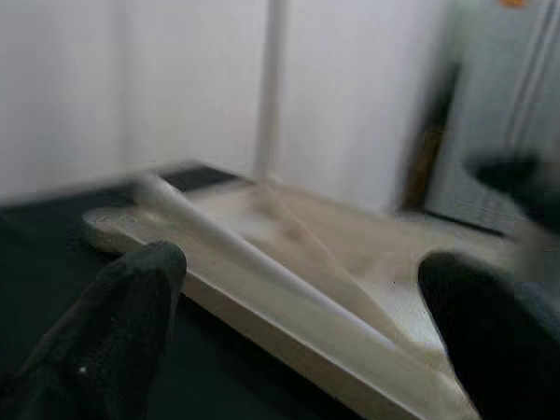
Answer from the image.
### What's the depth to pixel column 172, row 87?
~792 mm.

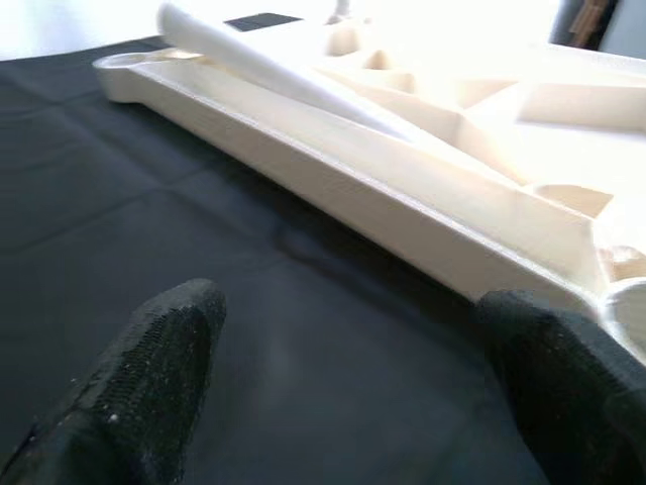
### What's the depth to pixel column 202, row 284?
~93 mm.

